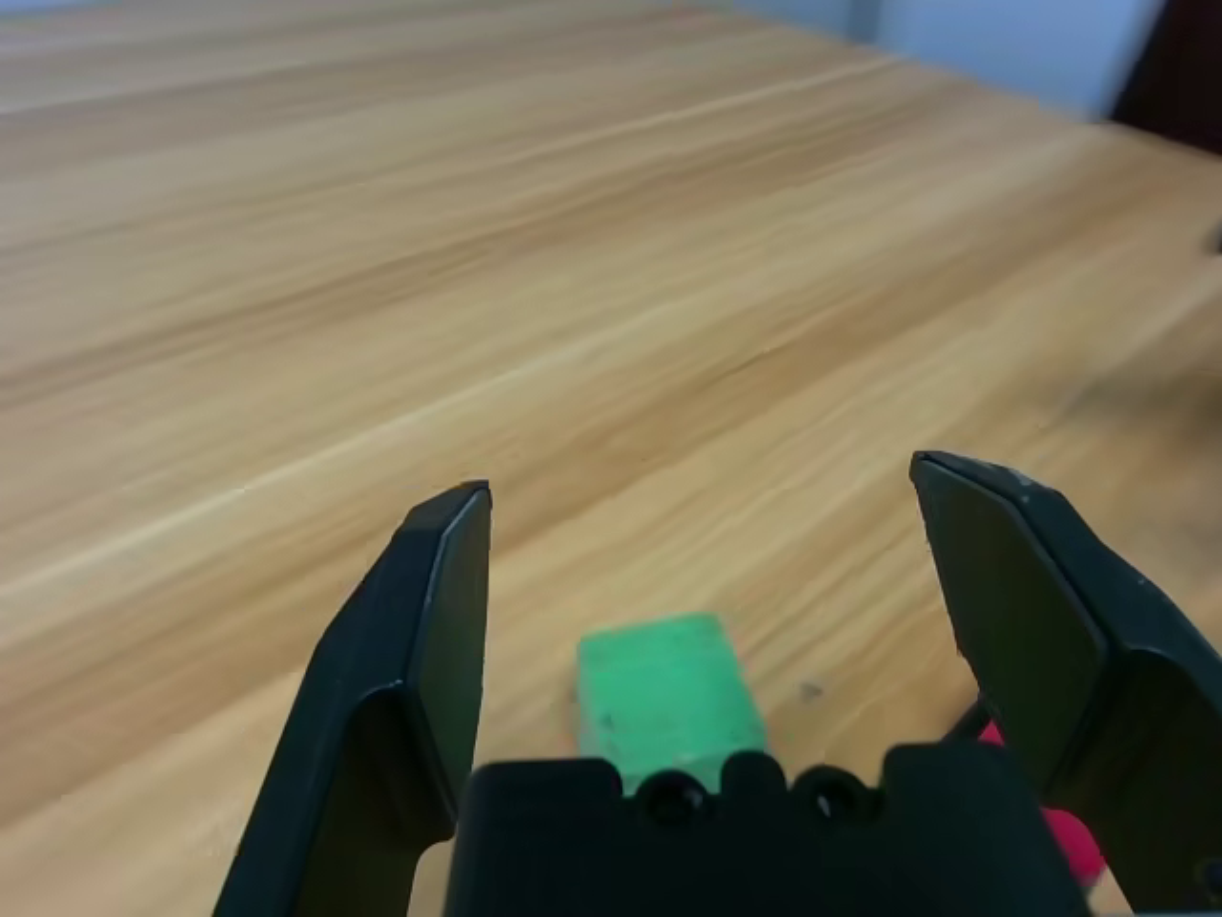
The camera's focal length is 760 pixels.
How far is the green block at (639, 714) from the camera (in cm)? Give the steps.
True size: about 4.3 cm
Edges: (579, 726), (748, 693)
Apparent size = sqrt((748 - 579)^2 + (726 - 693)^2) = 172 px
Depth = focal length * true size / apparent size = 760 * 4.3 / 172 = 19.0 cm
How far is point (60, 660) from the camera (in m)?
0.228
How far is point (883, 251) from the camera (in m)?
0.425
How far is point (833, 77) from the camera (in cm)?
63.6
